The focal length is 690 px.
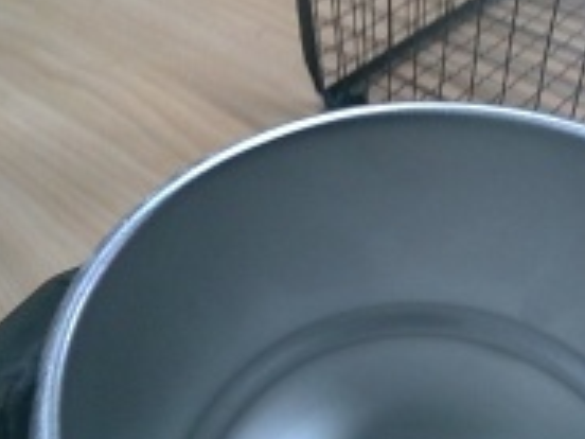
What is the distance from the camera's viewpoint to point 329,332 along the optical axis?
0.317 feet

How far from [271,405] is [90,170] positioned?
24.7 cm

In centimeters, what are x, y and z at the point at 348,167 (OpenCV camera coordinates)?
(0.7, -0.7, 8.9)

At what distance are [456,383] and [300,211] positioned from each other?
0.035m

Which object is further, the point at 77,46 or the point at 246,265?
the point at 77,46

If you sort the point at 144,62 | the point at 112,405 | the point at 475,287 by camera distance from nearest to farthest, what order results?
1. the point at 112,405
2. the point at 475,287
3. the point at 144,62

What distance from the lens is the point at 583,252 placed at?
87mm

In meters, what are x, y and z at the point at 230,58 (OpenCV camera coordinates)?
(-0.032, -0.085, 0.377)

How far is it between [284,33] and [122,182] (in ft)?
0.449

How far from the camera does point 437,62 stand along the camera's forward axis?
354 mm

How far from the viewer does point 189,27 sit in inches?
15.93

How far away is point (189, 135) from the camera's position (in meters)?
0.332

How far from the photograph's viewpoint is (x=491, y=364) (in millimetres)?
97

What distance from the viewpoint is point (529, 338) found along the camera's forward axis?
9.4 centimetres

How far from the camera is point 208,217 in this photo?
0.085 meters

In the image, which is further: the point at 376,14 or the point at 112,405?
the point at 376,14

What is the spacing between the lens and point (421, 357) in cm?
9.9

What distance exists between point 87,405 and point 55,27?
0.393 m

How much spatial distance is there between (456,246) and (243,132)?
0.806ft

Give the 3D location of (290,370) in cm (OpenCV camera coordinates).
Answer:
(0.0, 2.1, 9.6)

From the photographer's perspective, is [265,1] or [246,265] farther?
[265,1]

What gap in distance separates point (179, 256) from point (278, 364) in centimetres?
2.3

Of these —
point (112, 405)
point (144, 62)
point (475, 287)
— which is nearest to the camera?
point (112, 405)
